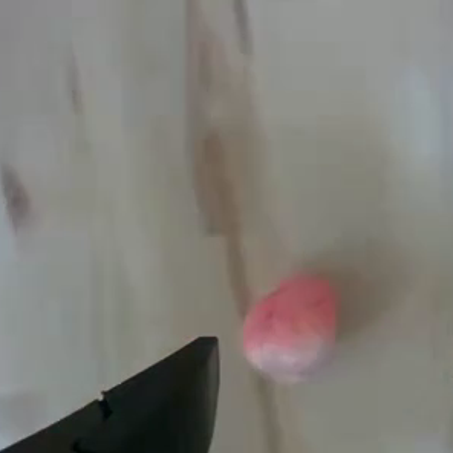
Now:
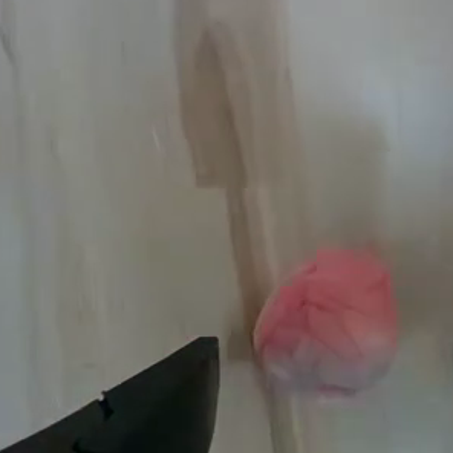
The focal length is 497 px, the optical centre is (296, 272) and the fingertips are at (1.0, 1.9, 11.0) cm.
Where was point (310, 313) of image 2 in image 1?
[275, 321]
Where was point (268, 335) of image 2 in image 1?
[247, 337]
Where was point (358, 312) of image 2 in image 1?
[305, 321]
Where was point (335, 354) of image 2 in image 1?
[290, 349]
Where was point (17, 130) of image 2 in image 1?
[90, 200]
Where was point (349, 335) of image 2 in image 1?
[300, 336]
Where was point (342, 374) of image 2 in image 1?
[294, 363]
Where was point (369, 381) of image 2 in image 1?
[314, 368]
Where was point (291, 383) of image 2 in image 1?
[263, 369]
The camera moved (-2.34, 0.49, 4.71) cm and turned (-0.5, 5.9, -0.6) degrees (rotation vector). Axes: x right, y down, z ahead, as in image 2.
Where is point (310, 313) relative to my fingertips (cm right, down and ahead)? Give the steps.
In image 1: (275, 321)
Lens distortion: small
Without the rotation = (275, 321) rotated by (0.5, -5.9, 0.6) degrees = (223, 317)
Disparity in x = 223 - 310 = -87 px
Pixels from centre = 223 - 296 = -73 px
Depth = (focal length * move right - pixels from centre * move ahead) / disparity = (497 * (-2.34) - (-73) * 4.71) / (-87) = (-1162.98 - (-343.83)) / (-87) = -819.15 / (-87) = 9.4 cm
Right of the camera = (x - centre x) * depth / focal length = (310 - 296) * 9.4 / 497 = 0.3 cm
Down from the camera = (y - centre y) * depth / focal length = (313 - 272) * 9.4 / 497 = 0.8 cm
From the fingertips = (right, down, depth) - fingertips = (0.3, 0.8, 9.4) - (1.0, 1.9, 11.0) = (-0.7, -1.1, -1.6) cm
Between the fingers? maybe
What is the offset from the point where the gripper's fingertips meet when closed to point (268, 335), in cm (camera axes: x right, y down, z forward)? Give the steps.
In image 1: (247, 337)
Lens distortion: small
Without the rotation = (247, 337) rotated by (0.5, -5.9, 0.6) degrees = (194, 333)
Disparity in x = 194 - 268 = -74 px
Pixels from centre = 194 - 296 = -102 px
Depth = (focal length * move right - pixels from centre * move ahead) / disparity = (497 * (-2.34) - (-102) * 4.71) / (-74) = (-1162.98 - (-480.42)) / (-74) = -682.56 / (-74) = 9.2 cm
Right of the camera = (x - centre x) * depth / focal length = (268 - 296) * 9.2 / 497 = -0.5 cm
Down from the camera = (y - centre y) * depth / focal length = (335 - 272) * 9.2 / 497 = 1.2 cm
From the fingertips = (right, down, depth) - fingertips = (-0.5, 1.2, 9.2) - (1.0, 1.9, 11.0) = (-1.5, -0.7, -1.8) cm
Between the fingers? maybe
